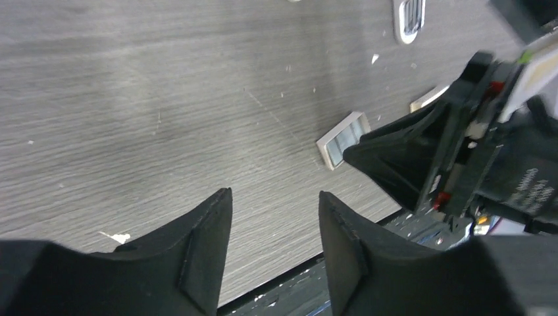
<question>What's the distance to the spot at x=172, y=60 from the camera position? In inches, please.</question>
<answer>7.7</answer>
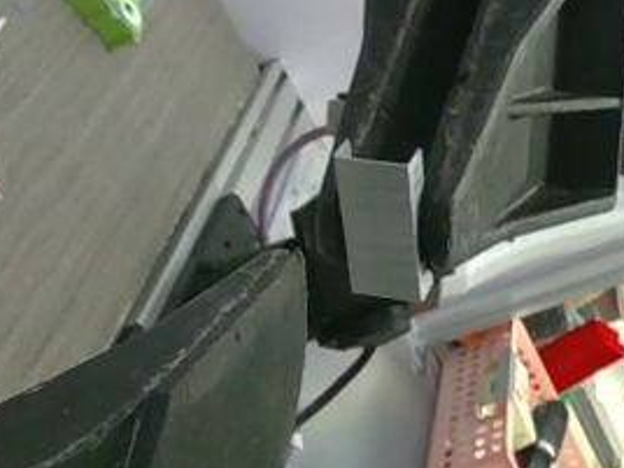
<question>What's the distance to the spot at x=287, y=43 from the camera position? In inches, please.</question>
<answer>33.1</answer>
